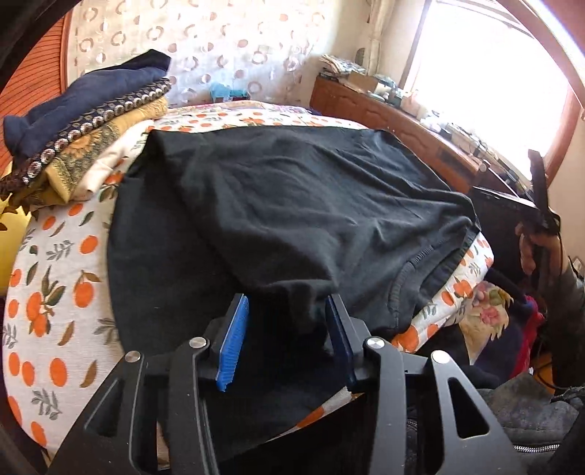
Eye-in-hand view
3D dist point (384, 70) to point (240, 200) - 2287 millimetres
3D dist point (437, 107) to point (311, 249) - 1997 millimetres
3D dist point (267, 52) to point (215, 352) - 2224 millimetres
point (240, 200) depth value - 198 millimetres
